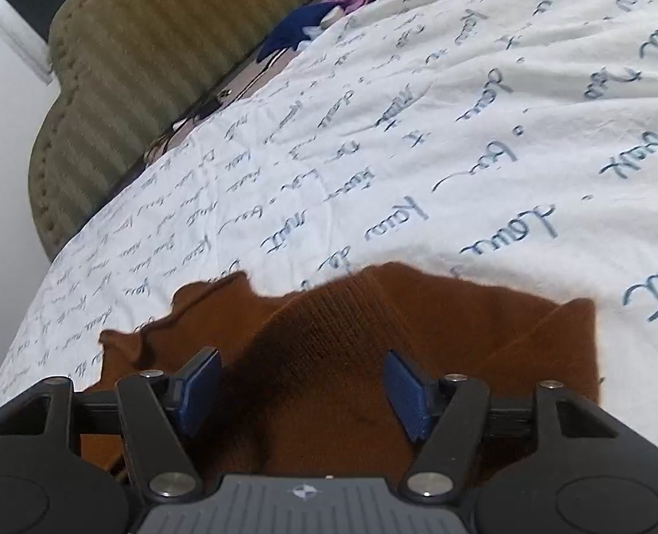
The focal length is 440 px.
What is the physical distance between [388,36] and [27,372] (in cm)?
61.9

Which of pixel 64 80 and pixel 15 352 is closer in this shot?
pixel 15 352

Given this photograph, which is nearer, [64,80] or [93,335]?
[93,335]

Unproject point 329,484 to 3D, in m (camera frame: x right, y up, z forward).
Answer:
(0.000, -0.032, 0.058)

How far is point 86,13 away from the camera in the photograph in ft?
3.309

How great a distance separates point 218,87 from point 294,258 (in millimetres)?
1207

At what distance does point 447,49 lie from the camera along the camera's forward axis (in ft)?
1.128

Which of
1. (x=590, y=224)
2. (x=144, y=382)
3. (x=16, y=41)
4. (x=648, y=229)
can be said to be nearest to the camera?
(x=144, y=382)

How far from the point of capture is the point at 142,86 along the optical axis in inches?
46.00

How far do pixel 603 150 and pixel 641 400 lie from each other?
12.4 cm

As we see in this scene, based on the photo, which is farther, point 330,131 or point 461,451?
point 330,131

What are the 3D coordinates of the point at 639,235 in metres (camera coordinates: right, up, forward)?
(0.129, 0.012, 0.148)

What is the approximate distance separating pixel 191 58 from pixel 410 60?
1112 mm

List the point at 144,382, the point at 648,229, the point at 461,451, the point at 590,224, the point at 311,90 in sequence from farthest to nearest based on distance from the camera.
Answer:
the point at 311,90, the point at 590,224, the point at 648,229, the point at 144,382, the point at 461,451

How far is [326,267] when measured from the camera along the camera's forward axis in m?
0.269

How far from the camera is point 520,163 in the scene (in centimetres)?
21.3

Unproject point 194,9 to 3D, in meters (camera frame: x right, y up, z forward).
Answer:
(-0.431, 0.843, 1.205)

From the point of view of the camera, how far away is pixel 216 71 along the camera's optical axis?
1.299m

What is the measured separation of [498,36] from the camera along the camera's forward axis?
0.980 ft

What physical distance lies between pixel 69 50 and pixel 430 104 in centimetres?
121.0

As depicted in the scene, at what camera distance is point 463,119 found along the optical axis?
0.271 meters

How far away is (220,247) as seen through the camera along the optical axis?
0.380 meters

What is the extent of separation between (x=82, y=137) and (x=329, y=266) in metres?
1.158
